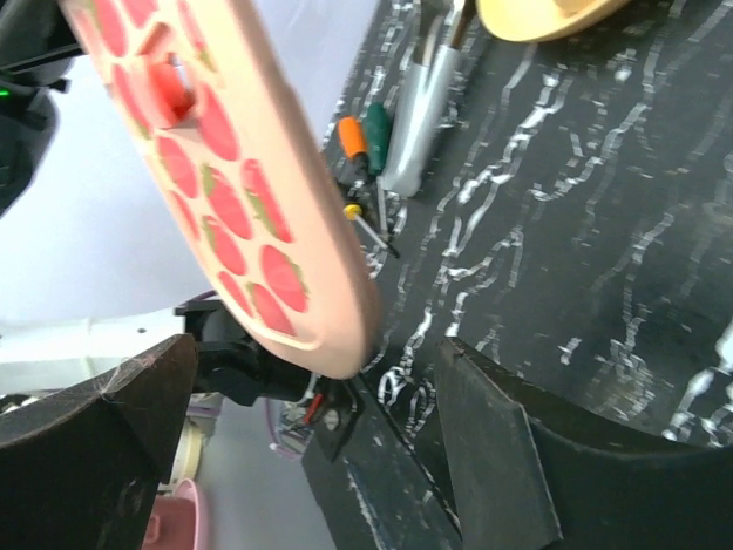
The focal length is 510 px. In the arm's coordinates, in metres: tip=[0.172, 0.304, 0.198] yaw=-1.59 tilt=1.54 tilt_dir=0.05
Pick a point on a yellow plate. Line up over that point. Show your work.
Yellow plate: at (531, 26)
Going straight down, the gripper lands at: (310, 346)
Offset right in the image ≈ 0.032 m
Offset up in the image ≈ 0.269 m
Image right, in the arm's axes = (cos(yaw), sin(yaw)) = (cos(-1.59), sin(-1.59)) = (-0.019, -1.000)
Image up, in the arm's axes = (-sin(yaw), cos(yaw)) = (1.000, -0.019)
Move = offset right * image right + offset up * image up = 0.032 * (-0.019, -1.000) + 0.269 * (1.000, -0.019) = (0.268, -0.037) m
Goal = tip + move = (0.172, 0.304) + (0.268, -0.037) = (0.440, 0.267) m
Length of the move = sqrt(0.268^2 + (-0.037)^2) = 0.271 m
Already lined up (within 0.02 m)? 0.271 >= 0.02, so no
